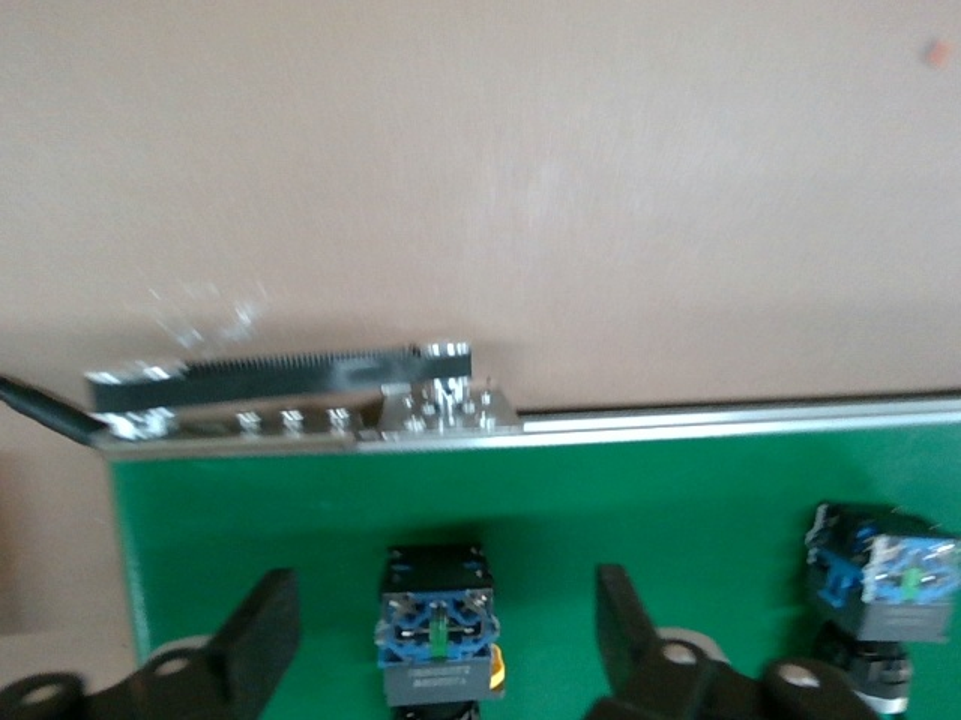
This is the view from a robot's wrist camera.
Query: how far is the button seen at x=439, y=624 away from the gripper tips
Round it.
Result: 2cm
